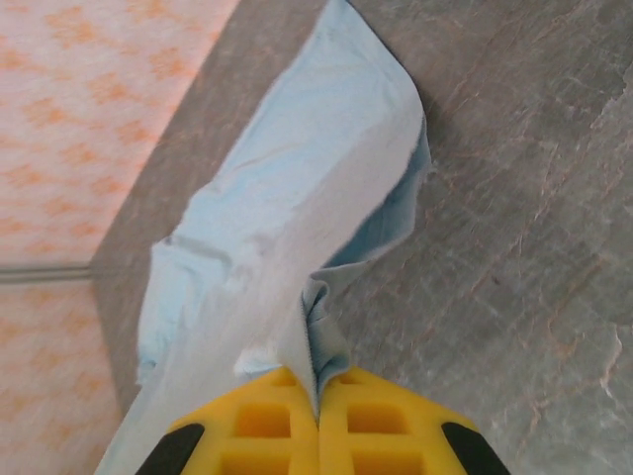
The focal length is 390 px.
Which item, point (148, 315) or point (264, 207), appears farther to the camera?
point (148, 315)

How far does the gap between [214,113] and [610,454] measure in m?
0.546

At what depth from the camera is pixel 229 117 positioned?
0.518 metres

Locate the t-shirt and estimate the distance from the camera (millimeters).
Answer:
(287, 188), 427 millimeters

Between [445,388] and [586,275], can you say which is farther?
[445,388]

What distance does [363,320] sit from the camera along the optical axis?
1.214ft

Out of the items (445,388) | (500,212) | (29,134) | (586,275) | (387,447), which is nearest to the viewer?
(387,447)

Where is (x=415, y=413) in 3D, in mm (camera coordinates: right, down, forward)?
(17, 31, 67)

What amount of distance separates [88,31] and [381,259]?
46.4cm

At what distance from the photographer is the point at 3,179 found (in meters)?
0.614

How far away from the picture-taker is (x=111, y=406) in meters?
0.787

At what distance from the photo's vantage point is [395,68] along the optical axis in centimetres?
34.9

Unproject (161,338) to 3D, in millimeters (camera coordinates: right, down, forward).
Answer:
(-240, 158, 580)

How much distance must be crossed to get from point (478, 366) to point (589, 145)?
0.579ft

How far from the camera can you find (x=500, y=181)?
290 mm

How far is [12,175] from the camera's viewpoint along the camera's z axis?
0.614 metres

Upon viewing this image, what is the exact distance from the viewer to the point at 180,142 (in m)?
0.604

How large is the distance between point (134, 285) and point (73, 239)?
0.217 meters
